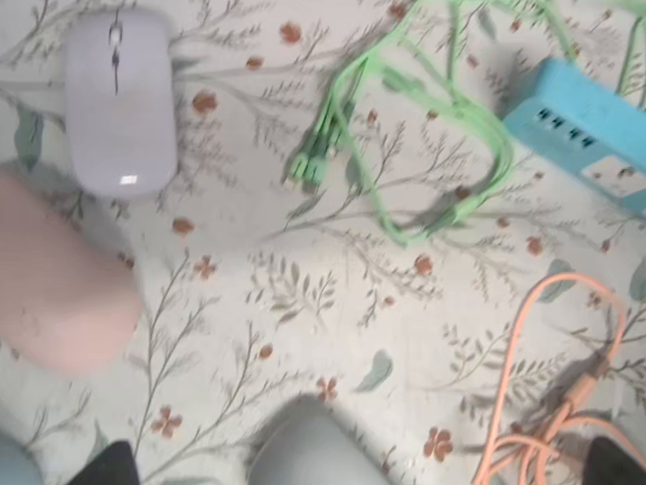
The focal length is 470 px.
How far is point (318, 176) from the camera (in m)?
0.29
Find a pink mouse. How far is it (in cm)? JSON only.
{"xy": [0, 253], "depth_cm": 21.8}
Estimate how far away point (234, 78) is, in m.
0.30
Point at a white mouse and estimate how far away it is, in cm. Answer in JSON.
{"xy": [121, 98], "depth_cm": 26.1}
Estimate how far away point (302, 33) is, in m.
0.32
